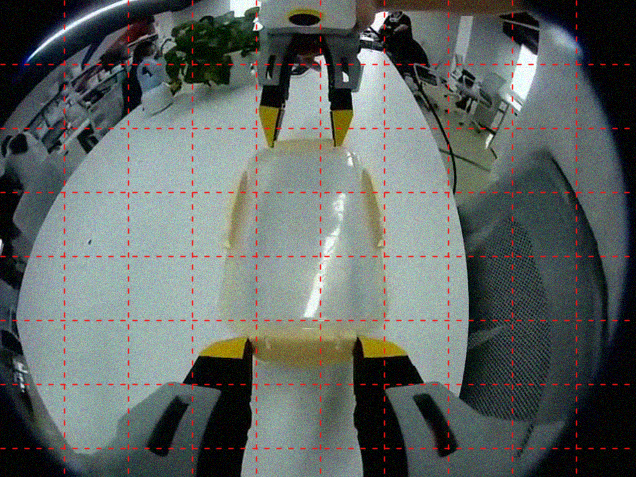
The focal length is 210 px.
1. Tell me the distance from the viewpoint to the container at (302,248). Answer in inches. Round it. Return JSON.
{"answer_in": 8}
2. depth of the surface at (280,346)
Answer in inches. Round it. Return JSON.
{"answer_in": 4}
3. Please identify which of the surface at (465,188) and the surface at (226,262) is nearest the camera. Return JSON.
{"answer": "surface at (226,262)"}
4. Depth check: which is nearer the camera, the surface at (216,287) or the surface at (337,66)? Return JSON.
{"answer": "surface at (337,66)"}
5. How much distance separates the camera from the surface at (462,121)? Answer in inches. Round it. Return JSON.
{"answer_in": 80}
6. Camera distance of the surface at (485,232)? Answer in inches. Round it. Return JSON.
{"answer_in": 9}
